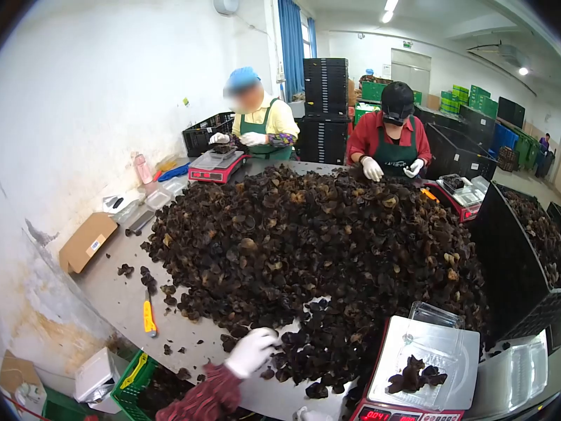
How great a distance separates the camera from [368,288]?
56.9 centimetres

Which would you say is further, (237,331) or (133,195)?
(133,195)

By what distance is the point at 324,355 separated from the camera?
44.3cm

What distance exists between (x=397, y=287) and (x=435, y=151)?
4.536 ft

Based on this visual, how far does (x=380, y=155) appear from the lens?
1.144 metres

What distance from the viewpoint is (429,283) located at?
48.9 cm

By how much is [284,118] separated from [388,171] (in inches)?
29.95

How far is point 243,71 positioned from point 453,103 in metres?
6.111

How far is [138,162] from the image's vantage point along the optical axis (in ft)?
4.150

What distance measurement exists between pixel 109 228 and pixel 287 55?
164.27 inches

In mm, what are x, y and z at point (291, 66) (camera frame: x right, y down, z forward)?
(202, -2903, 3638)

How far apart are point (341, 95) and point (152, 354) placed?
10.671ft

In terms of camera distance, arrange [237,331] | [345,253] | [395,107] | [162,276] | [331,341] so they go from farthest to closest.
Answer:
[395,107] > [162,276] > [345,253] > [237,331] > [331,341]

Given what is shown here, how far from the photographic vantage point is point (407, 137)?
3.408 feet

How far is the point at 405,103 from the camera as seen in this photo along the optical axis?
823 millimetres

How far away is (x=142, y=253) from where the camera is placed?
818 millimetres

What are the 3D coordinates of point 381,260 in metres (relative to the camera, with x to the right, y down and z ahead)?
(0.305, 0.147, 0.587)

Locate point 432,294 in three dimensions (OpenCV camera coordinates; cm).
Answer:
(43.9, 23.6, 47.0)

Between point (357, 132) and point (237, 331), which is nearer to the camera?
point (237, 331)

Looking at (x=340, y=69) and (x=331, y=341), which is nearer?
(x=331, y=341)

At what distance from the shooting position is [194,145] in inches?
67.52

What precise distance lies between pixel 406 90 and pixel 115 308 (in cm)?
161.5

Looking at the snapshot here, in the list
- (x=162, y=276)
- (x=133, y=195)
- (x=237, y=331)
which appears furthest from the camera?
(x=133, y=195)
